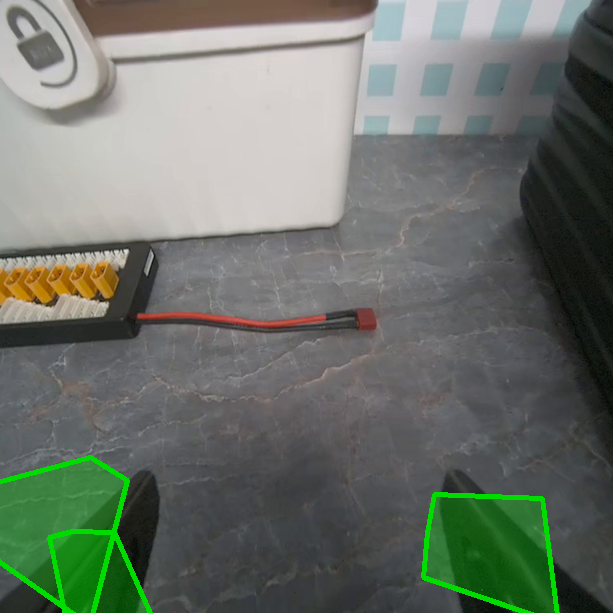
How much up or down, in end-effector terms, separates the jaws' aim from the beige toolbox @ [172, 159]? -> up 6.4 cm
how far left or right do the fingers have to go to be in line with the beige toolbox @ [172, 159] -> left 7.6 cm
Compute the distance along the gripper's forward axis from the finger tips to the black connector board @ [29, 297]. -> 13.5 cm
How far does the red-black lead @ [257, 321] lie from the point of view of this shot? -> 20.9 cm
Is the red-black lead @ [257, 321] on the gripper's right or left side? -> left
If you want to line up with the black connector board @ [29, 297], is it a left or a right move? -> left
